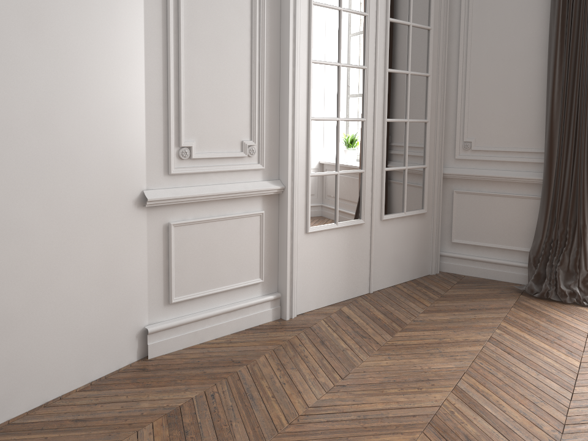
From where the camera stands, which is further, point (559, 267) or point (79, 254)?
point (559, 267)

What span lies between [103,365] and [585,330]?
2.57 meters

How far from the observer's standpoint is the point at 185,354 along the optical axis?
2.74 meters

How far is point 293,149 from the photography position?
3.07 meters

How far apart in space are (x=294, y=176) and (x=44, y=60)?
147 cm

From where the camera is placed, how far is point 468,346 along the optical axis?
113 inches

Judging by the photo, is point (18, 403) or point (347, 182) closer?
point (18, 403)

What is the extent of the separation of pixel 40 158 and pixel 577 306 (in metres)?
3.23

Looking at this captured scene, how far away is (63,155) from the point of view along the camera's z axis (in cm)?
219

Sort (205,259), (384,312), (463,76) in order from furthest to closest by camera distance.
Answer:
(463,76) > (384,312) > (205,259)

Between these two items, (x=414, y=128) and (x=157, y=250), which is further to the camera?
(x=414, y=128)

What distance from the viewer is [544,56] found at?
3.68 meters

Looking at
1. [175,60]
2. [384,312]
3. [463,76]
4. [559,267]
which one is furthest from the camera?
[463,76]

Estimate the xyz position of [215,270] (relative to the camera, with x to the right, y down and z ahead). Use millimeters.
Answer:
(-417, 262, 2906)

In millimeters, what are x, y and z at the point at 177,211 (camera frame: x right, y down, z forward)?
(-582, -49, 2709)

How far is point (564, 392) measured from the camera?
7.90 ft

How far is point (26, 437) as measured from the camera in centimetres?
204

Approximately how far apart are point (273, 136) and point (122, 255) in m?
1.07

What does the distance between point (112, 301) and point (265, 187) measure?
1.00 metres

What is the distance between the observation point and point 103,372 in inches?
98.6

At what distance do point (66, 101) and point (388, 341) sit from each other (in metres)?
1.96

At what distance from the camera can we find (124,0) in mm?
2335

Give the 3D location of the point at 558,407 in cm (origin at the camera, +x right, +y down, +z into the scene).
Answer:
(109, 76, 229)
